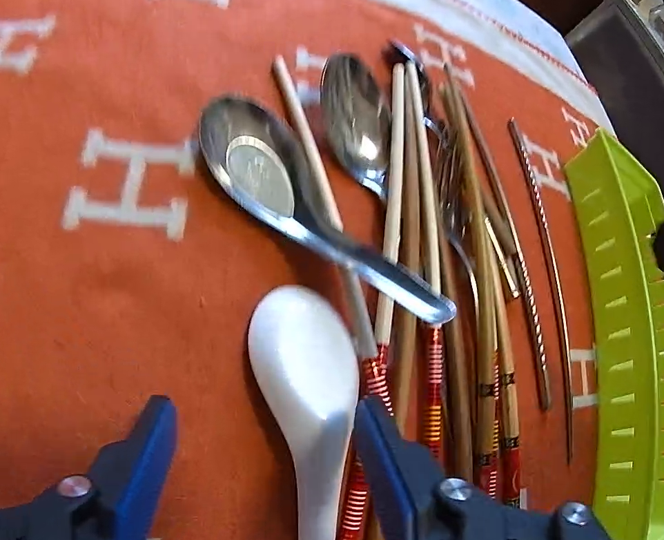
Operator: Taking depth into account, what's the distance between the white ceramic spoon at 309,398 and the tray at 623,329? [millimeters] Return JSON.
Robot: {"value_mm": 216}
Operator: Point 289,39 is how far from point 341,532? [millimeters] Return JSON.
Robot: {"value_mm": 235}
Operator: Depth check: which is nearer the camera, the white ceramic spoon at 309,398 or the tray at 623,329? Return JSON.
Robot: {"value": "white ceramic spoon"}
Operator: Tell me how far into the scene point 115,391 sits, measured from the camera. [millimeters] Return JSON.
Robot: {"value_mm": 120}
